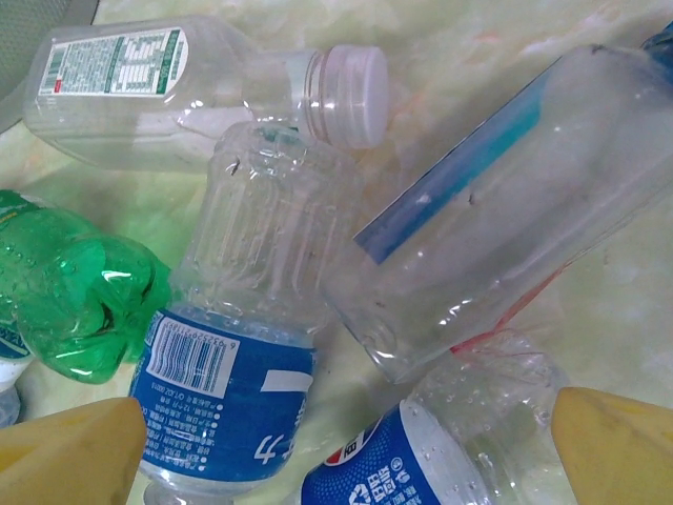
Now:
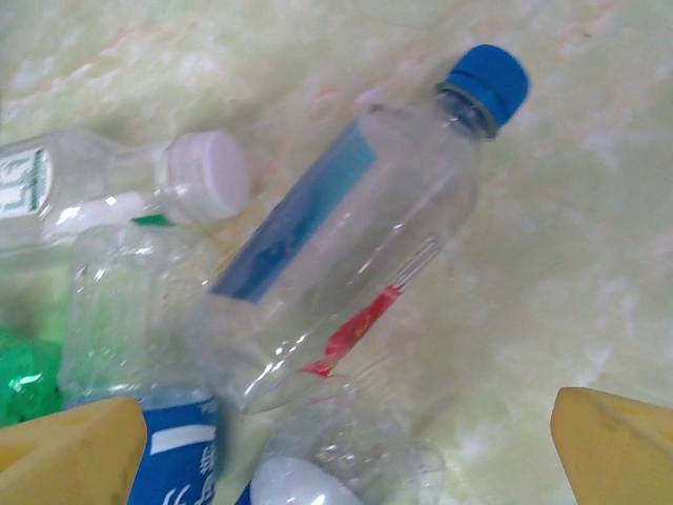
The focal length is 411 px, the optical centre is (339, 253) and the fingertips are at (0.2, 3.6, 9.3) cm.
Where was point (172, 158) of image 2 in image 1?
[327, 67]
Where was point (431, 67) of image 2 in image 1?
[622, 27]
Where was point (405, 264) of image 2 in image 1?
[595, 238]
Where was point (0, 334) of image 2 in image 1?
[86, 224]
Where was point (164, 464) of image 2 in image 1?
[271, 406]
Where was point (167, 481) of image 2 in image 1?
[269, 425]
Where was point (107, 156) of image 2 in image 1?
[244, 53]
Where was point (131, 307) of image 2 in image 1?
[271, 222]
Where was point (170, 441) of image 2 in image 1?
[281, 383]
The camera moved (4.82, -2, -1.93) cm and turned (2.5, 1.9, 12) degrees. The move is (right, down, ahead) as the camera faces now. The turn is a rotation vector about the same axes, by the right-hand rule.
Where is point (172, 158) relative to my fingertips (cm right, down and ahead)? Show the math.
Match in image 1: (327, 67)
Lens distortion: small
Corrected for the turn = (327, 67) rotated by (-2.5, -1.9, -12) degrees = (278, 95)
Parallax in x = 278 − 172 = 106 px
Pixels from centre = 278 − 339 = -61 px
Depth = (focal length × move right − pixels from centre × move ahead) ÷ parallax = (411 × 4.82 − (-61) × (-1.93)) ÷ 106 = (1981.02 − 117.73) ÷ 106 = 1863.29 ÷ 106 = 17.6 cm
Right of the camera = (x − centre x) × depth ÷ focal length = (172 − 339) × 17.6 ÷ 411 = -7.2 cm
Down from the camera = (y − centre y) × depth ÷ focal length = (158 − 253) × 17.6 ÷ 411 = -4.1 cm
Offset = (right, down, depth) − fingertips = (-7.2, -4.1, 17.6) − (0.2, 3.6, 9.3) = (-7.4, -7.7, 8.3) cm
If I closed now, would that point be between the fingertips? no
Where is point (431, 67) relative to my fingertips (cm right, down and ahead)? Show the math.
Match in image 1: (622, 27)
Lens distortion: small
Corrected for the turn = (622, 27) rotated by (-2.5, -1.9, -12) degrees = (547, 4)
Parallax in x = 547 − 431 = 116 px
Pixels from centre = 547 − 339 = 208 px
Depth = (focal length × move right − pixels from centre × move ahead) ÷ parallax = (411 × 4.82 − 208 × (-1.93)) ÷ 116 = (1981.02 − (-401.44)) ÷ 116 = 2382.46 ÷ 116 = 20.5 cm
Right of the camera = (x − centre x) × depth ÷ focal length = (431 − 339) × 20.5 ÷ 411 = 4.6 cm
Down from the camera = (y − centre y) × depth ÷ focal length = (67 − 253) × 20.5 ÷ 411 = -9.3 cm
Offset = (right, down, depth) − fingertips = (4.6, -9.3, 20.5) − (0.2, 3.6, 9.3) = (4.4, -12.9, 11.2) cm
If I closed now, would that point be between the fingertips? no
